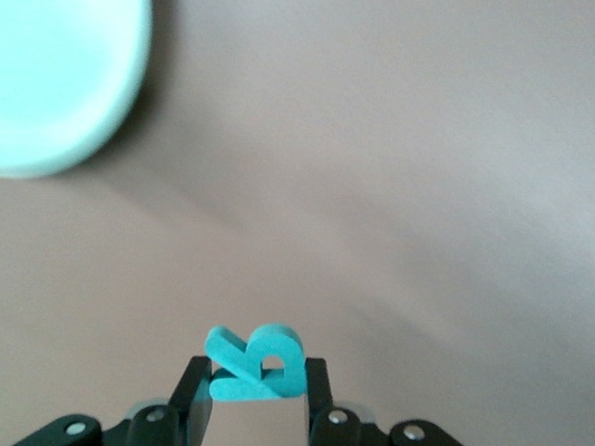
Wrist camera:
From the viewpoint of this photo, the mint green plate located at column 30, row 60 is 257 mm away.
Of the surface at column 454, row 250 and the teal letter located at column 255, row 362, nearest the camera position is the teal letter located at column 255, row 362.
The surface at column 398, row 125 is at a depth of 252 mm.
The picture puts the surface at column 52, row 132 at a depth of 265 mm.
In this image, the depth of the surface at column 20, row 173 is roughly 259 mm.
